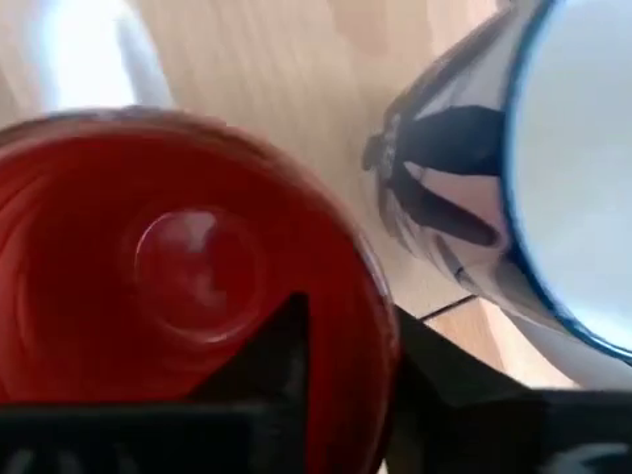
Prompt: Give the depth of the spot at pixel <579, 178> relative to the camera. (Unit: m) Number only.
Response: 0.081

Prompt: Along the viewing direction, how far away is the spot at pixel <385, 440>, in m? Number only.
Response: 0.079

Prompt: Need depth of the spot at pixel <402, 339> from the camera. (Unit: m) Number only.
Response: 0.079

